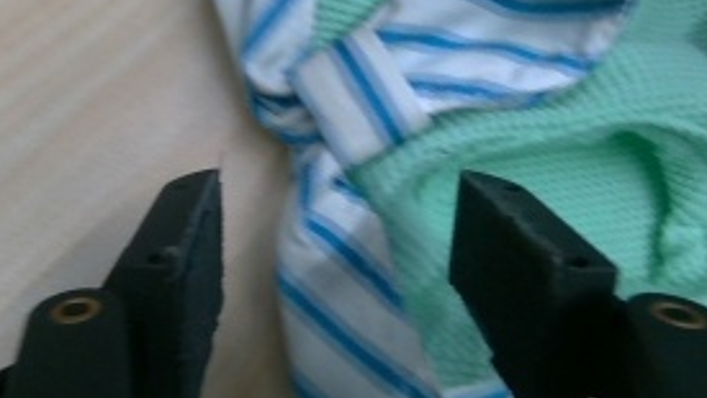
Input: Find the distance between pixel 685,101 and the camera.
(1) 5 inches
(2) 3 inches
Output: (1)
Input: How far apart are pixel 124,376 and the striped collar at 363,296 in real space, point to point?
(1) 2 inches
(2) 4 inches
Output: (1)
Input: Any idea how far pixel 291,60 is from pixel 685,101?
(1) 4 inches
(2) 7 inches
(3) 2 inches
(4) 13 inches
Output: (1)
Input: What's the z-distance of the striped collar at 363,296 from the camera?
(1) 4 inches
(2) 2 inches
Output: (1)
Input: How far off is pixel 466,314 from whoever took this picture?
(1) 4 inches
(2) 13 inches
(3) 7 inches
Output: (1)
